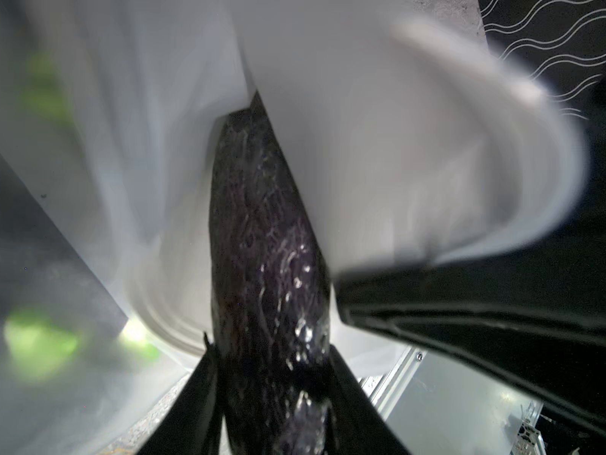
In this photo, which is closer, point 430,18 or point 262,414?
point 262,414

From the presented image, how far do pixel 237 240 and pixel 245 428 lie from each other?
0.160ft

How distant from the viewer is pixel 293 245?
0.077 meters

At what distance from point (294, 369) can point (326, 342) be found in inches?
0.58

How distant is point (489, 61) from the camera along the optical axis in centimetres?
44.8

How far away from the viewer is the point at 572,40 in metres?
0.412

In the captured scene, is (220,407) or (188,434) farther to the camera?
(220,407)

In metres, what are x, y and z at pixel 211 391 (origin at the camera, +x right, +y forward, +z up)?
(-0.026, 0.072, -0.044)

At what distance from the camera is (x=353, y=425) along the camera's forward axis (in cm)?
6.4

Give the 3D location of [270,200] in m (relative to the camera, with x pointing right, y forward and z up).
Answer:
(-0.011, 0.079, 0.008)

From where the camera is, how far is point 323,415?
0.258 feet

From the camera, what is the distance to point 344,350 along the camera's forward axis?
293 millimetres

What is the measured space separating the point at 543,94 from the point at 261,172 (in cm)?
59.8

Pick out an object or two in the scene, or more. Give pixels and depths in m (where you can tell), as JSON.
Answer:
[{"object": "frosted zip-top bag", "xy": [369, 157]}, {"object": "eggplant", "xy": [262, 236], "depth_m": 0.076}]

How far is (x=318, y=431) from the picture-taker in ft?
0.252

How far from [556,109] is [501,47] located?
13.2cm

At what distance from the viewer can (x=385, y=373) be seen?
352 mm
